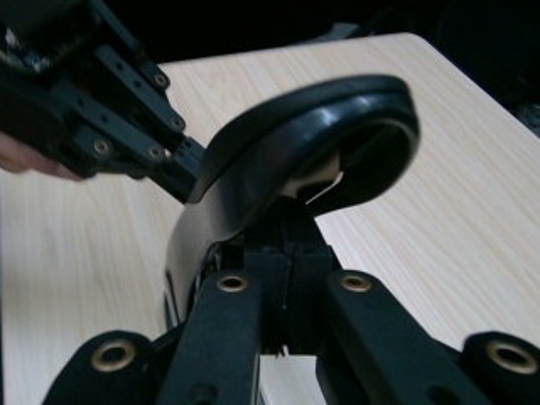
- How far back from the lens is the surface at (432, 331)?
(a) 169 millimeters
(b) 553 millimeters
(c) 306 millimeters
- (c)
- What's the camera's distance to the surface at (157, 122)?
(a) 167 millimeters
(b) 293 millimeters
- (a)
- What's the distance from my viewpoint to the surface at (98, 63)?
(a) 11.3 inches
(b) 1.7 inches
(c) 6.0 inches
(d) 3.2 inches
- (c)
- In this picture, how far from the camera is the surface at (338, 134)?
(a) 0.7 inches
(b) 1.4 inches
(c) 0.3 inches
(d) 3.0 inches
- (d)
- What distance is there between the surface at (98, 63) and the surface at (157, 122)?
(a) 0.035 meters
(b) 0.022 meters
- (a)
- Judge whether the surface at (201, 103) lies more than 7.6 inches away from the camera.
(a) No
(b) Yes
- (b)
